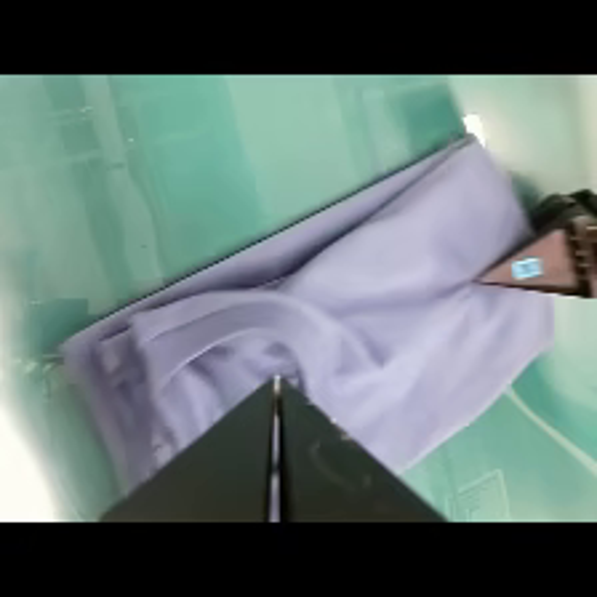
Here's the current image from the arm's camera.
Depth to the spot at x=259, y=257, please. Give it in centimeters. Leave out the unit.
39.9
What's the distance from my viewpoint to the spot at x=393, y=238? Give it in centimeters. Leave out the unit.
42.8
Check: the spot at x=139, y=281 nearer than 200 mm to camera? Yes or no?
No
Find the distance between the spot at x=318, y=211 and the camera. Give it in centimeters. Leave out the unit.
42.1
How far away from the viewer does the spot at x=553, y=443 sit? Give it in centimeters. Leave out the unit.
55.1
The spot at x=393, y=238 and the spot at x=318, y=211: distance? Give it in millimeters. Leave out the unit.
53
